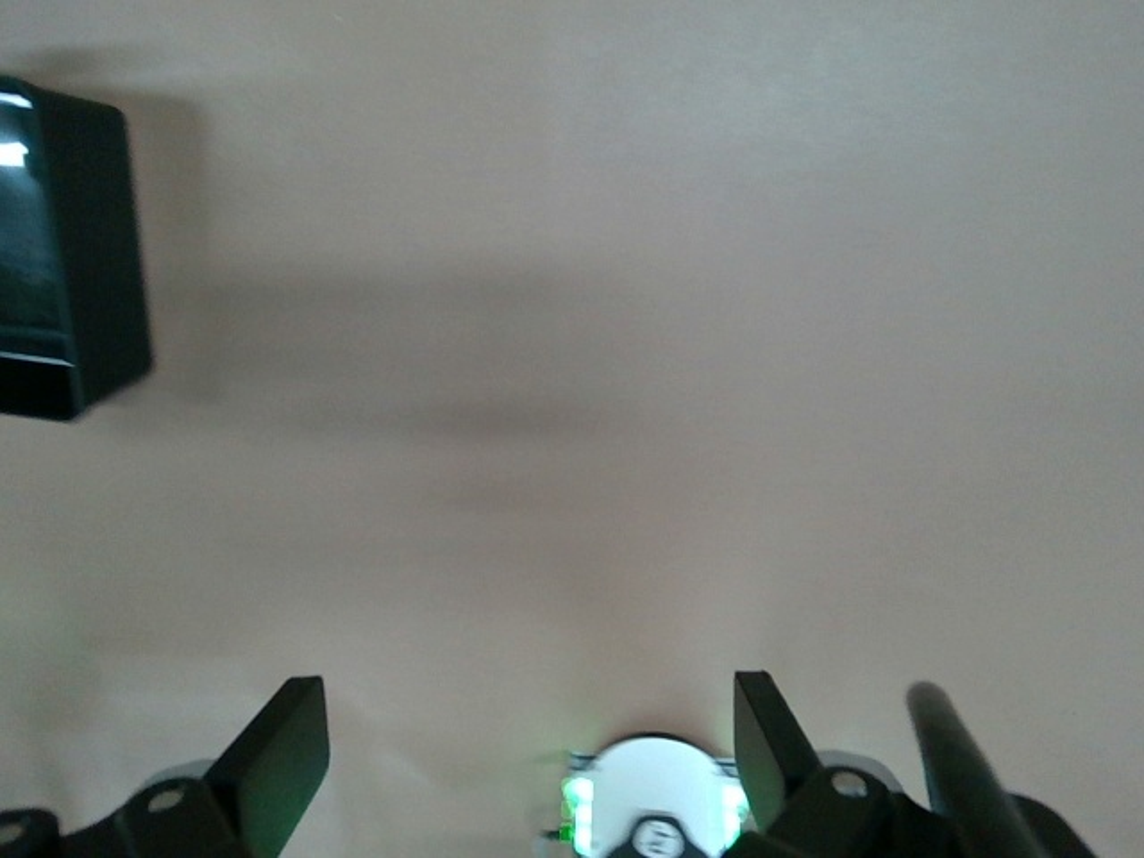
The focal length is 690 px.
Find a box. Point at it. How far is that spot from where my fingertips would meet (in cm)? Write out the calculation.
Where the fingertips would meet: at (531, 683), depth ≈ 16.4 cm
Box: at (63, 269), depth ≈ 49.4 cm
Ahead = object depth − fingertip depth = 49.4 − 16.4 = 33.0 cm
Right of the fingertips ≈ -35.9 cm
Down from the fingertips ≈ -17.7 cm
Distance = √(ahead² + right² + down²) = √(33.0² + (-35.9)² + (-17.7)²) = 51.9 cm
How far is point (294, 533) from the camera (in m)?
0.678
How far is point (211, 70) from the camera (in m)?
0.532
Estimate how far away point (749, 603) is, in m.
0.654
